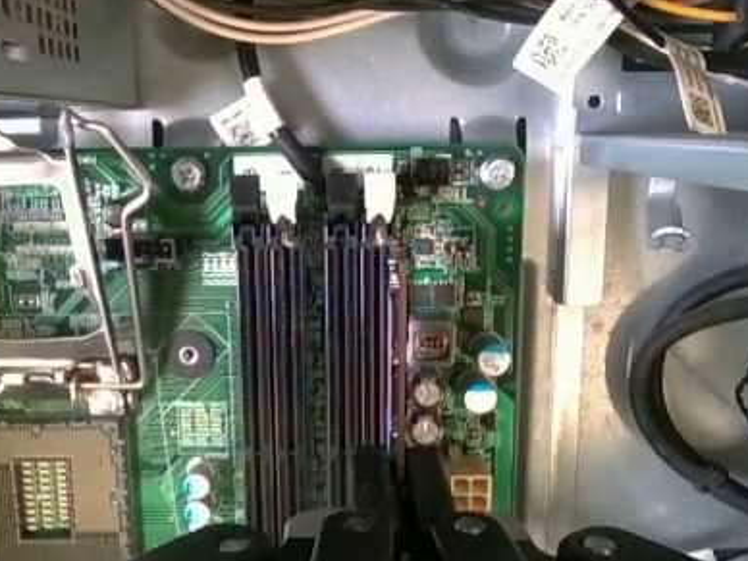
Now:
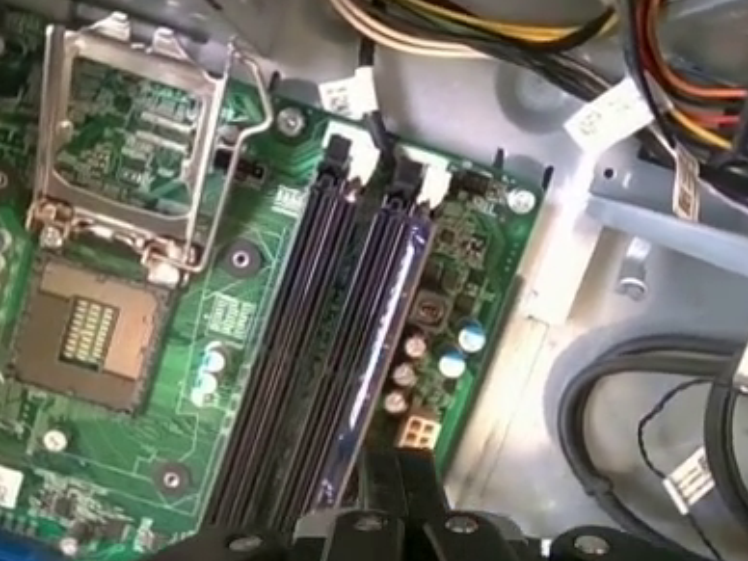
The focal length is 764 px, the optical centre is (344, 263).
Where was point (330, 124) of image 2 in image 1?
[236, 161]
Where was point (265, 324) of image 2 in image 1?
[242, 422]
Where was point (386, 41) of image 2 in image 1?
[267, 39]
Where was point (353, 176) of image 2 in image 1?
[277, 216]
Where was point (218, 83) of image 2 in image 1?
[64, 164]
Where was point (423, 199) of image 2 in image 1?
[372, 215]
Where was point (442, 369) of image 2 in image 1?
[470, 406]
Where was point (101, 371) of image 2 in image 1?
[75, 535]
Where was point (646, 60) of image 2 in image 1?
out of view
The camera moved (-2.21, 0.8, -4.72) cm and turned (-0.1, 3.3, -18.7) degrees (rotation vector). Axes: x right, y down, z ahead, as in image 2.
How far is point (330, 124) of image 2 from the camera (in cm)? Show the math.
In image 1: (236, 161)
Lens distortion: small
Without the rotation = (236, 161) rotated by (0.1, -3.3, 18.7) degrees = (231, 122)
Shift in x = 231 - 330 = -99 px
Pixels from centre = 231 - 344 = -113 px
Depth = (focal length * move right - pixels from centre * move ahead) / shift = (764 * (-2.21) - (-113) * (-4.72)) / (-99) = (-1688.44 - 533.36) / (-99) = -2221.8 / (-99) = 22.4 cm
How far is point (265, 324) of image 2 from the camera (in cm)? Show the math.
In image 1: (242, 422)
Lens distortion: small
Without the rotation = (242, 422) rotated by (0.1, -3.3, 18.7) degrees = (152, 374)
Shift in x = 152 - 265 = -113 px
Pixels from centre = 152 - 344 = -192 px
Depth = (focal length * move right - pixels from centre * move ahead) / shift = (764 * (-2.21) - (-192) * (-4.72)) / (-113) = (-1688.44 - 906.24) / (-113) = -2594.68 / (-113) = 23.0 cm
